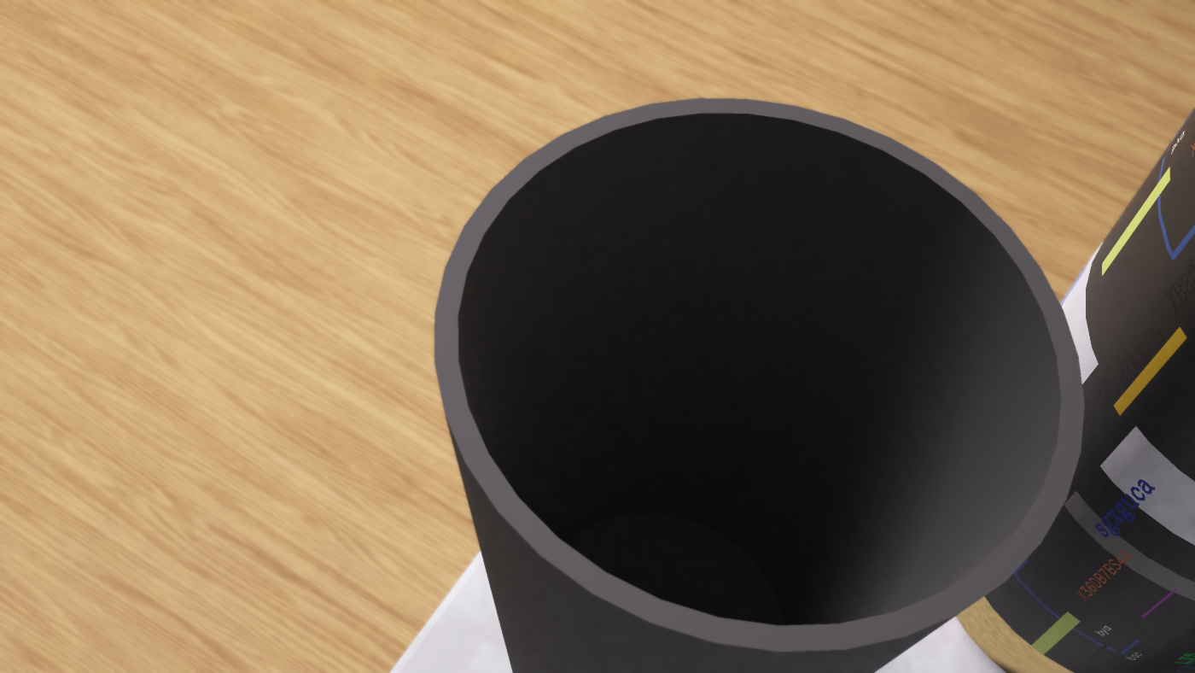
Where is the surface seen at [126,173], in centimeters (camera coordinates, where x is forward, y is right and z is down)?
(125.9, -47.2, -16.3)

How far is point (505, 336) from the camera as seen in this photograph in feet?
0.62

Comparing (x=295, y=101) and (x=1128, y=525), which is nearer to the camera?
(x=1128, y=525)

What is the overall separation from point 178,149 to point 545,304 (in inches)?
46.42

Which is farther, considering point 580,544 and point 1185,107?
point 1185,107

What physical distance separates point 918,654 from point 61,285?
42.89 inches

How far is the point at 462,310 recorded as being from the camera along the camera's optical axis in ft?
0.53

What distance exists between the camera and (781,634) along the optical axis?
0.14 m

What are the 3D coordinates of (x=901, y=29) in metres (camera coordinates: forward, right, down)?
(1.477, 0.358, -0.361)

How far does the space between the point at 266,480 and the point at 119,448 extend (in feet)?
0.43

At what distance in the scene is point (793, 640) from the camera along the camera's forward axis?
0.14 meters

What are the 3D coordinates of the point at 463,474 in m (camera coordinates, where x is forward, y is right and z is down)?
(0.160, -0.017, 0.018)

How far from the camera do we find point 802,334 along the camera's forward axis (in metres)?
0.21

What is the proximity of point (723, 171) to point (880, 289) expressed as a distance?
0.102ft

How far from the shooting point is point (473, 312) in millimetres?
169

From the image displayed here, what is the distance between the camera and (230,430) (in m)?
1.11

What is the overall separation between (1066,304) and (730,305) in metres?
0.06

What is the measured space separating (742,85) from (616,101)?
0.477 ft

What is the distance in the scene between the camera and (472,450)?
0.488 feet

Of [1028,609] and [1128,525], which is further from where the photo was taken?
[1028,609]

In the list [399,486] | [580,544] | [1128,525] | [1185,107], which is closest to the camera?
[1128,525]

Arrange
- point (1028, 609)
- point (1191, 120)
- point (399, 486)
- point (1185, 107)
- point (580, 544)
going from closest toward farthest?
1. point (1191, 120)
2. point (1028, 609)
3. point (580, 544)
4. point (399, 486)
5. point (1185, 107)

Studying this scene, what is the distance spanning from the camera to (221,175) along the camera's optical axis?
4.162 ft
